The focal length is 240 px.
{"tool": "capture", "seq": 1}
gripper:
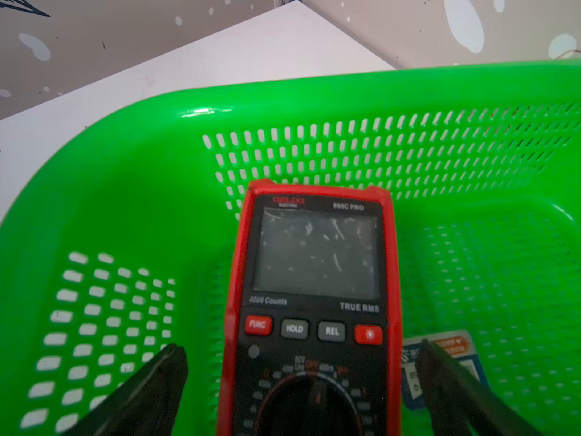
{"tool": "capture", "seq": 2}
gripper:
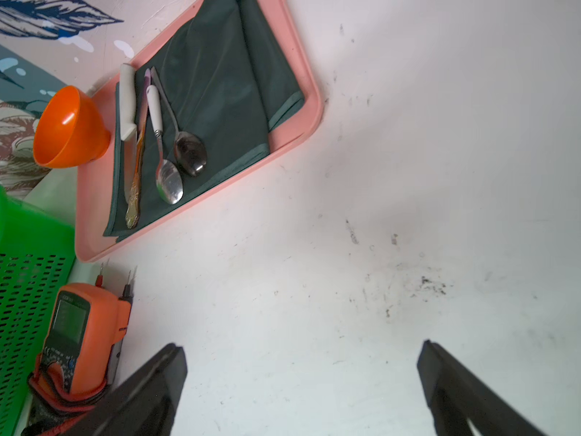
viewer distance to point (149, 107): 34 cm
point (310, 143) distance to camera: 23 cm
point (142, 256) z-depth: 31 cm
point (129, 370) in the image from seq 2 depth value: 28 cm
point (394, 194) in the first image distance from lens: 18 cm
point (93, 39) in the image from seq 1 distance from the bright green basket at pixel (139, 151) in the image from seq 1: 30 cm
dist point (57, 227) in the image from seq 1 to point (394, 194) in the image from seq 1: 19 cm
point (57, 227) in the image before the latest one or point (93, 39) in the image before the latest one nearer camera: Point (57, 227) in the image before the latest one
